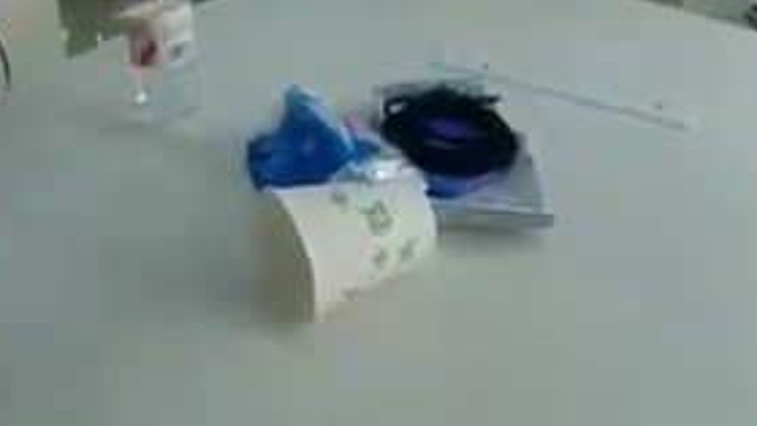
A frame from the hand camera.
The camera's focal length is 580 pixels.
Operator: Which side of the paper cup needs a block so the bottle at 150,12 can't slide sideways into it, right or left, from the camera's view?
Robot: left
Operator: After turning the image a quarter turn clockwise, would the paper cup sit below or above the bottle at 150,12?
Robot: below
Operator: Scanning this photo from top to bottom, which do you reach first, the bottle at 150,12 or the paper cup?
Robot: the bottle
